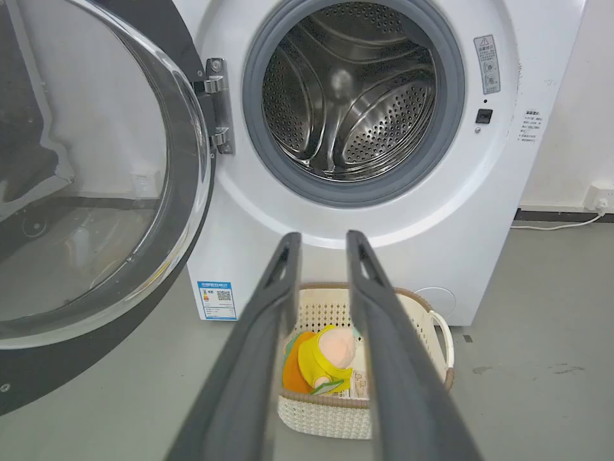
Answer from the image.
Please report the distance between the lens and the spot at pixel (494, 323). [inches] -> The camera is 28.6 inches from the spot at pixel (494, 323).
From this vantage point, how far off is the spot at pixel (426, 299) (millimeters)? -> Roughly 641 millimeters from the viewpoint.
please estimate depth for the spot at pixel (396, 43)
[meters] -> Maybe 0.728 meters.
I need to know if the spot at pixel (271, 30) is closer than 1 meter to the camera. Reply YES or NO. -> YES
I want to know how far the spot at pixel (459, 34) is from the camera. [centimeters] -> Depth: 40.8 centimeters.
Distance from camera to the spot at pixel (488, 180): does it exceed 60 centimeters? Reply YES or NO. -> NO
